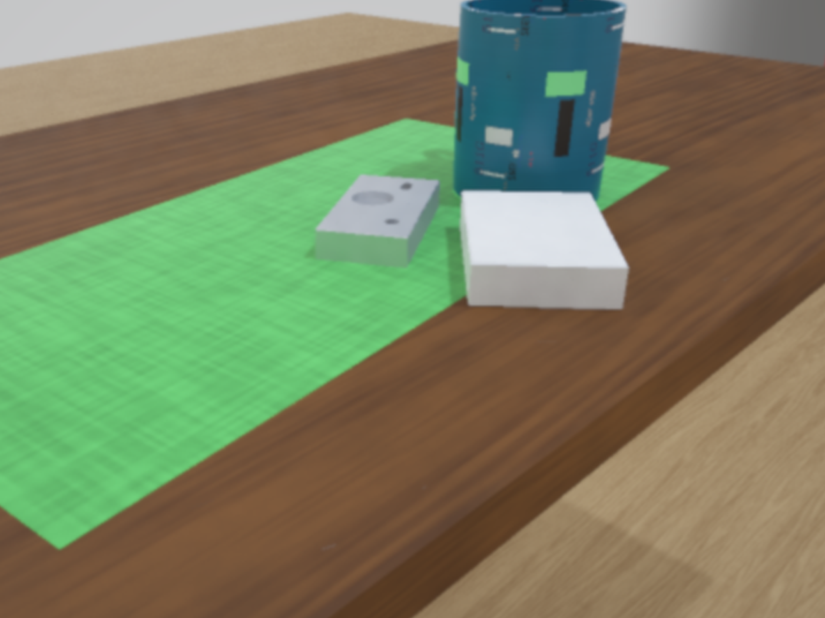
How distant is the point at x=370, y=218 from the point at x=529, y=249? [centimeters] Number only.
9.0

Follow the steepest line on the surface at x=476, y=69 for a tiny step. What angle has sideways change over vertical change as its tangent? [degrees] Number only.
0

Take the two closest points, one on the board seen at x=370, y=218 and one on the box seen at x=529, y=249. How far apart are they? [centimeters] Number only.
1.7

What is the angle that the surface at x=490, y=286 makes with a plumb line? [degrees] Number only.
0

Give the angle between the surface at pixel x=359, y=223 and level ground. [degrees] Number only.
1

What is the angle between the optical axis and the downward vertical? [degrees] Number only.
64

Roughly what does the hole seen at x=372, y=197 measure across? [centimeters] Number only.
2.3

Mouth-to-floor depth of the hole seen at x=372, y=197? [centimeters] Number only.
0.4

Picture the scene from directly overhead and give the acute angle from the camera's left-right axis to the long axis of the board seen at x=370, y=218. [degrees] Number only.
79

